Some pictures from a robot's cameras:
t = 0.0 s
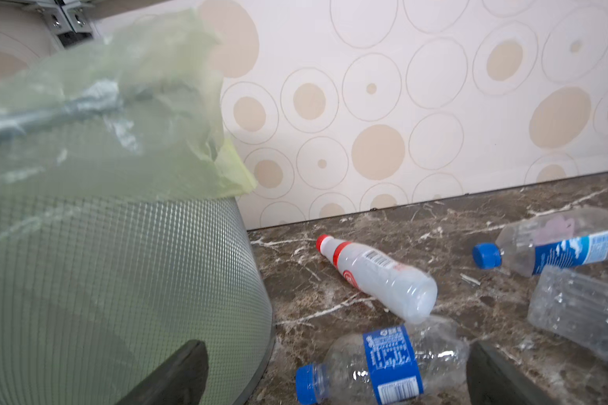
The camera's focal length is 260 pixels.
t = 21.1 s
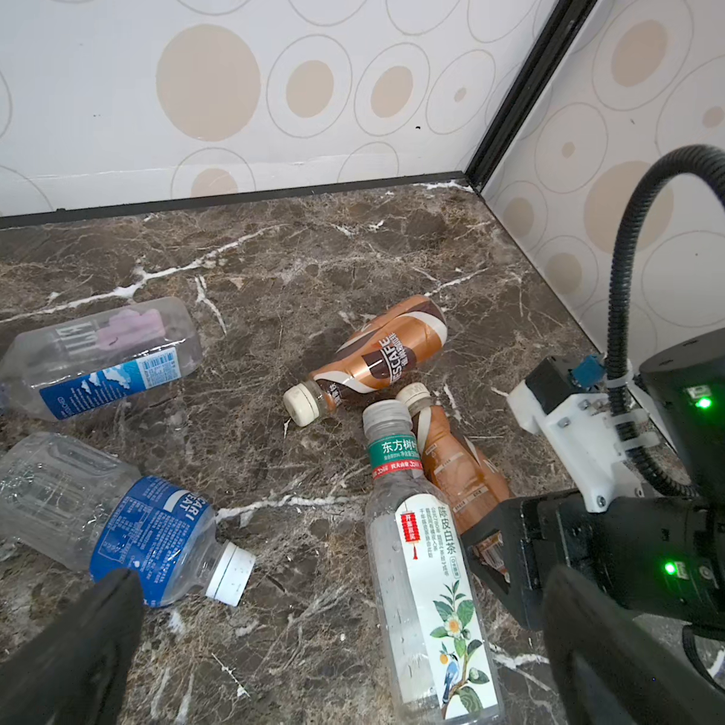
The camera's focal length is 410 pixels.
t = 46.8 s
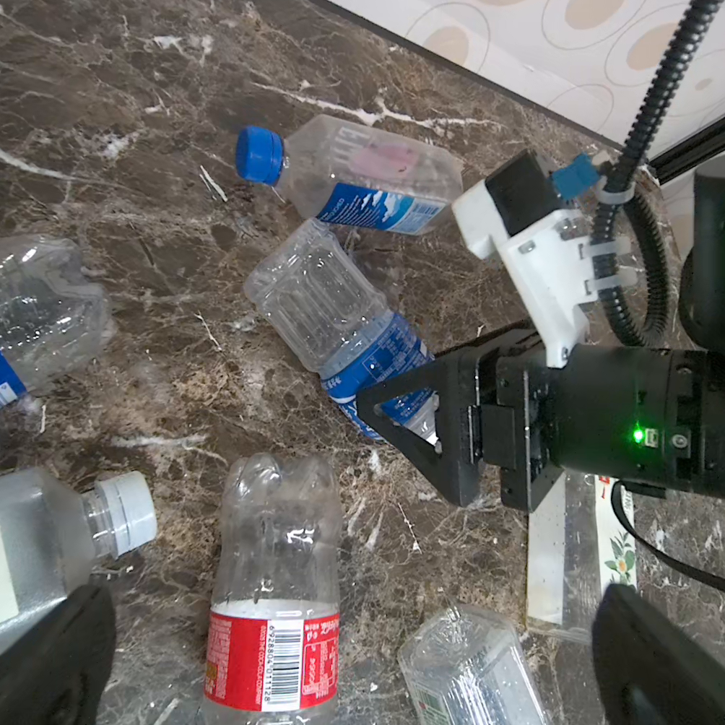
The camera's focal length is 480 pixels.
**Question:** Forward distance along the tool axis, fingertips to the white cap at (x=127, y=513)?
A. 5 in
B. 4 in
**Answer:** B

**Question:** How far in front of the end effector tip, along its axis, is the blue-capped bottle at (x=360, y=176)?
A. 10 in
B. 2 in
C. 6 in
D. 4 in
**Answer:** A

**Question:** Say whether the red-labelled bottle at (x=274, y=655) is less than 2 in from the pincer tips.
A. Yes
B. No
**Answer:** B

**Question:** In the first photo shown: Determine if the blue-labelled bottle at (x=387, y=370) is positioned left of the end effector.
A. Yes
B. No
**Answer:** B

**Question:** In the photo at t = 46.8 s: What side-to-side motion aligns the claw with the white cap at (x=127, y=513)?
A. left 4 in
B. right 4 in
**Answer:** A

